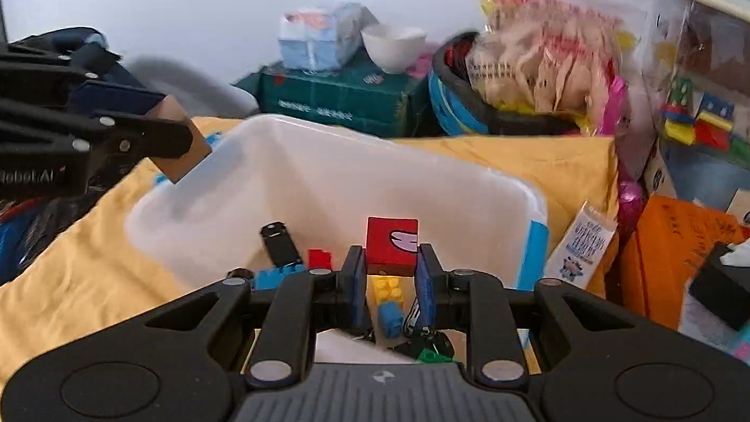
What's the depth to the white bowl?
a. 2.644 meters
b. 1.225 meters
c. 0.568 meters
c. 0.568 meters
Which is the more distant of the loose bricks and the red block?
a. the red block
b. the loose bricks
b. the loose bricks
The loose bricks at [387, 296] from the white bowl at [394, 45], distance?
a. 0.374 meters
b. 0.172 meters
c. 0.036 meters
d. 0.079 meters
a. 0.374 meters
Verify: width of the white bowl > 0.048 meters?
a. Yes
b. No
a. Yes
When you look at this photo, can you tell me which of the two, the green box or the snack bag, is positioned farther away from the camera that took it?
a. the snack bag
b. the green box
b. the green box
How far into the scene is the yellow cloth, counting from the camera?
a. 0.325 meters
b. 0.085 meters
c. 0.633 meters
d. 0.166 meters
a. 0.325 meters
